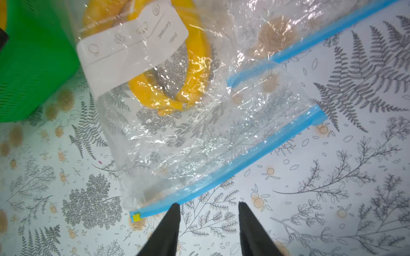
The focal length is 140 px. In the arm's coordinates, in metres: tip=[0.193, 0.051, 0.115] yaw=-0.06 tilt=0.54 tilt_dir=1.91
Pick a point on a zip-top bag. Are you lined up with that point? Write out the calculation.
Zip-top bag: at (177, 143)
Spot straight below the gripper: (224, 170)
Offset right in the image ≈ -0.071 m
Offset up in the image ≈ 0.034 m
Image right, in the arm's axes = (cos(yaw), sin(yaw)) = (cos(-0.06), sin(-0.06)) = (0.998, -0.060)
Image up, in the arm's axes = (-sin(yaw), cos(yaw)) = (0.060, 0.998)
Move = offset right · image right + offset up · image up = -0.071 · (0.998, -0.060) + 0.034 · (0.060, 0.998) = (-0.069, 0.038) m
New position = tip + move = (0.193, 0.051) + (-0.069, 0.038) = (0.124, 0.089) m
Distance to move = √((-0.069)² + 0.038²) = 0.079 m
Lined up (within 0.02 m)? 0.079 ≥ 0.02, so no
